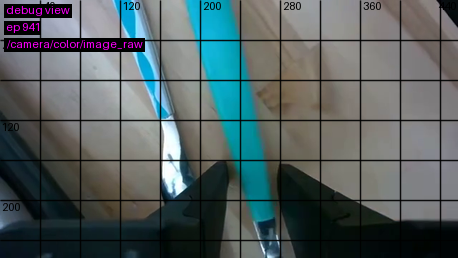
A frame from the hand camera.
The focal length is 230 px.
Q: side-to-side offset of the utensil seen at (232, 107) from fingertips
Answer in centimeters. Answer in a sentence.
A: It comes to 0.9cm left.
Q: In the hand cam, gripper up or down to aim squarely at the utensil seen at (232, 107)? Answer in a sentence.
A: Go up.
